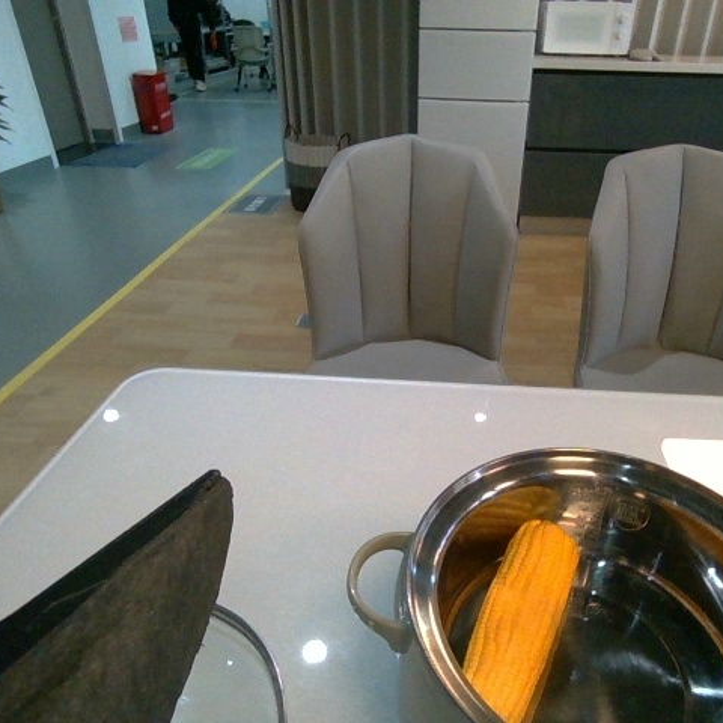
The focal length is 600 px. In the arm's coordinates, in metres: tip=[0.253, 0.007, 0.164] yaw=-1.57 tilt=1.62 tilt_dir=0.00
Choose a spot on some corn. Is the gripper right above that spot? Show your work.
Corn: at (515, 636)
Going straight down, the gripper lands: below the image
Offset right in the image ≈ 0.055 m
Offset up in the image ≈ 0.169 m
Image right, in the arm's axes = (cos(yaw), sin(yaw)) = (cos(-1.57), sin(-1.57)) = (0.001, -1.000)
Image up, in the arm's axes = (-sin(yaw), cos(yaw)) = (1.000, 0.001)
Move = offset right × image right + offset up × image up = 0.055 × (0.001, -1.000) + 0.169 × (1.000, 0.001) = (0.169, -0.055) m
New position = tip + move = (0.253, 0.007) + (0.169, -0.055) = (0.422, -0.048) m
Length of the move = √(0.169² + (-0.055)²) = 0.178 m
Lined up (within 0.02 m)? 0.178 ≥ 0.02, so no
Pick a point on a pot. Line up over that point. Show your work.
Pot: at (655, 646)
Going straight down, the gripper lands: below the image
Offset right in the image ≈ 0.161 m
Offset up in the image ≈ 0.198 m
Image right, in the arm's axes = (cos(yaw), sin(yaw)) = (cos(-1.57), sin(-1.57)) = (0.001, -1.000)
Image up, in the arm's axes = (-sin(yaw), cos(yaw)) = (1.000, 0.001)
Move = offset right × image right + offset up × image up = 0.161 × (0.001, -1.000) + 0.198 × (1.000, 0.001) = (0.198, -0.161) m
New position = tip + move = (0.253, 0.007) + (0.198, -0.161) = (0.451, -0.154) m
Length of the move = √(0.198² + (-0.161)²) = 0.255 m
Already lined up (within 0.02 m)? 0.255 ≥ 0.02, so no
